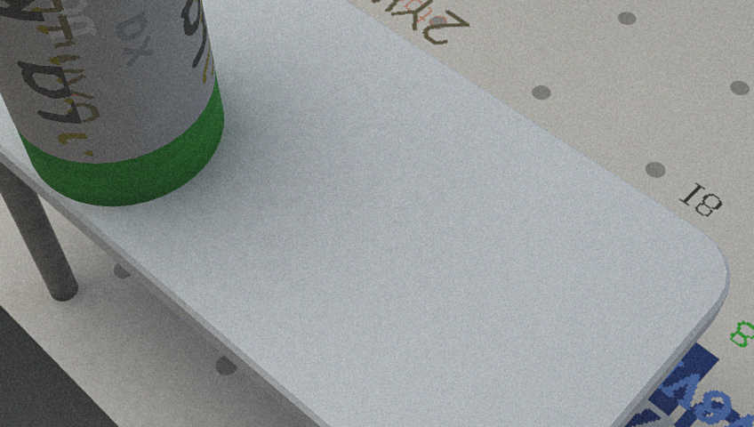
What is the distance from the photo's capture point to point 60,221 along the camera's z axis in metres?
0.36

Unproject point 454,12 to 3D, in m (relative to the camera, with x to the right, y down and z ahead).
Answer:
(0.027, -0.070, 0.404)

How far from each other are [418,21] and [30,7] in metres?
0.22

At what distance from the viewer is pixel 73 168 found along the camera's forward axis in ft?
0.75

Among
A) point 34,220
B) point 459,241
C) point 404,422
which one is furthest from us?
point 34,220

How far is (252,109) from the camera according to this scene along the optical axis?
9.98 inches

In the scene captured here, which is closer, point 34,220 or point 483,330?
point 483,330

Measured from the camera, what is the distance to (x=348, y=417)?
211 mm

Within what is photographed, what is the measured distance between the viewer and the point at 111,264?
1.138 feet

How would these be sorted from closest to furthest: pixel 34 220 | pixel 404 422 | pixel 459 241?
pixel 404 422 < pixel 459 241 < pixel 34 220

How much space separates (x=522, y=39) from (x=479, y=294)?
0.619 feet

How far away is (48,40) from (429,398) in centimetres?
9.3

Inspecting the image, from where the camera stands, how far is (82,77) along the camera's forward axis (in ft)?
0.68

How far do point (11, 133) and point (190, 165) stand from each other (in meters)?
0.04

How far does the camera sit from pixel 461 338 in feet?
0.72

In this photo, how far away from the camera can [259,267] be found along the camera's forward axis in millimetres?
230

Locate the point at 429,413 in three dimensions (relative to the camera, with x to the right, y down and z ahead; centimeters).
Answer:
(1.0, 3.7, 21.2)

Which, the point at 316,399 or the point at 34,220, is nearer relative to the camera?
the point at 316,399

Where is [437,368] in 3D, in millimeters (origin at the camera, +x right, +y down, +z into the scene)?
(11, 29, 217)

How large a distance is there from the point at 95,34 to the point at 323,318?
0.225ft

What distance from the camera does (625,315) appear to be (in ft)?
0.73
